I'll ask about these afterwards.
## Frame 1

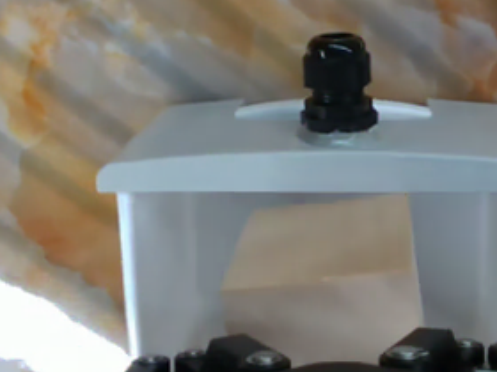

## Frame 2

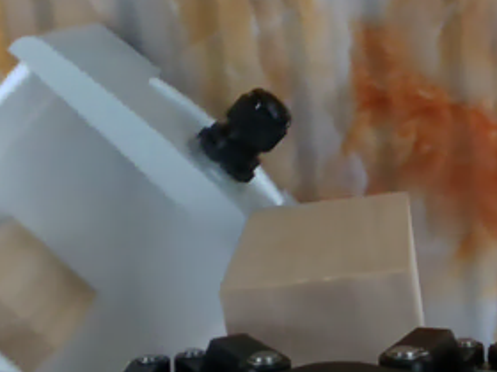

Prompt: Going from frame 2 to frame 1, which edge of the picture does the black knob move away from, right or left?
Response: Left

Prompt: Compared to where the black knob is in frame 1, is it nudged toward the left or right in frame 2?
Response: Left

